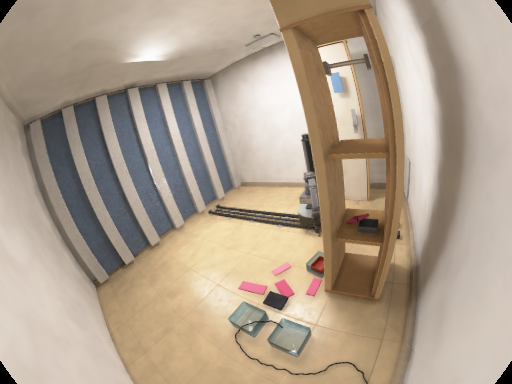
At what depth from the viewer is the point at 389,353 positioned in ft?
1.97

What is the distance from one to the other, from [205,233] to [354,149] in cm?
233.4

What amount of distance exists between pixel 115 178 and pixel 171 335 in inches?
85.04

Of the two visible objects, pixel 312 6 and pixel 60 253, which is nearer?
pixel 312 6

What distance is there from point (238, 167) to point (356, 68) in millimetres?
2986

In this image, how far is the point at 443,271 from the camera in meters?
0.51

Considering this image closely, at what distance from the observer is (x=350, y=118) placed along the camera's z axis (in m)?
1.93

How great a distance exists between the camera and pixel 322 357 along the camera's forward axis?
77.2 centimetres

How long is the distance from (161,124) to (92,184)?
1.47 m

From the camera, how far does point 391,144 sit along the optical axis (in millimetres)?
631

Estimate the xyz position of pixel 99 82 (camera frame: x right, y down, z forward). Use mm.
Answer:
(-2009, -1406, 1460)

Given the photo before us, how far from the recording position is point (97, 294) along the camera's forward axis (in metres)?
1.61

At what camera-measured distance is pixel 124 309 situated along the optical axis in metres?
1.39

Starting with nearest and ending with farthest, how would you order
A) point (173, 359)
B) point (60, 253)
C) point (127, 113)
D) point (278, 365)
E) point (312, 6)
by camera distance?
1. point (312, 6)
2. point (278, 365)
3. point (173, 359)
4. point (60, 253)
5. point (127, 113)

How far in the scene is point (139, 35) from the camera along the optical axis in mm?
1052

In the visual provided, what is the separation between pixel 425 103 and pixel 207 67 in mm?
3231

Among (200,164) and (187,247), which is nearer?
(187,247)

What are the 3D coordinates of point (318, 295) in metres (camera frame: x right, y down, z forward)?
(0.496, 0.821, 1.250)

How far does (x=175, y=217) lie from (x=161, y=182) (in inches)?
24.71

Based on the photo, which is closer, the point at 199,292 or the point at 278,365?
the point at 278,365

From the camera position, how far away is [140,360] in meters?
0.84

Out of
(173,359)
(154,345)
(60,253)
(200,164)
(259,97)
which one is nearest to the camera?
(173,359)

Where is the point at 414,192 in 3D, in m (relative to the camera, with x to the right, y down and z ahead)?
(1.656, 0.005, 1.432)
